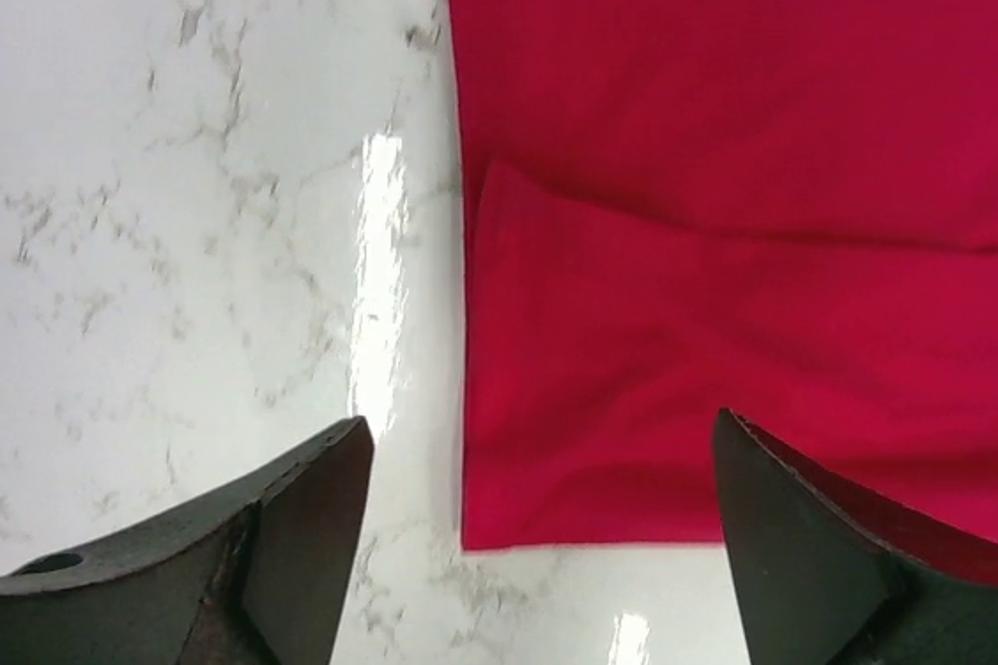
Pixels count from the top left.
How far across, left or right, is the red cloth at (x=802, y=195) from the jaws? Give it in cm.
right: 9.1 cm
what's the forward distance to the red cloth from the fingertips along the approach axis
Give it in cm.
11.4 cm
